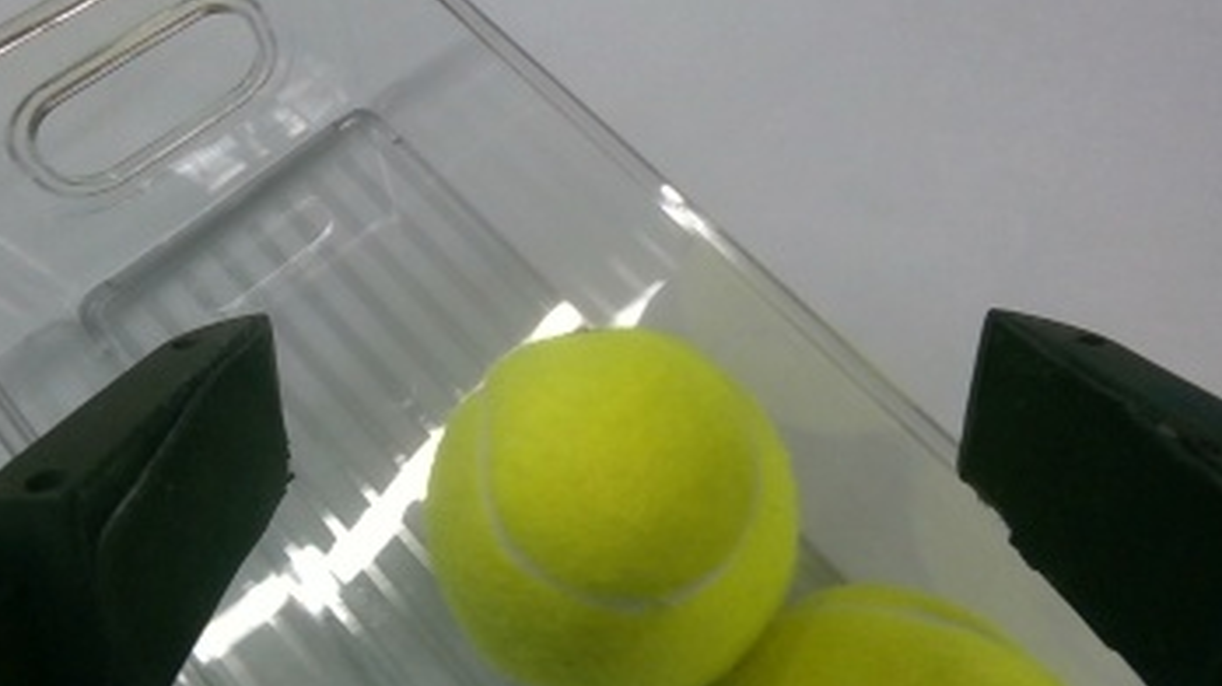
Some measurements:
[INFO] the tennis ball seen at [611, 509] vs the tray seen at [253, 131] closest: The tennis ball
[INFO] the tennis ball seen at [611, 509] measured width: 5.7 cm
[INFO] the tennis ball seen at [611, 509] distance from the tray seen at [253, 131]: 15.0 cm
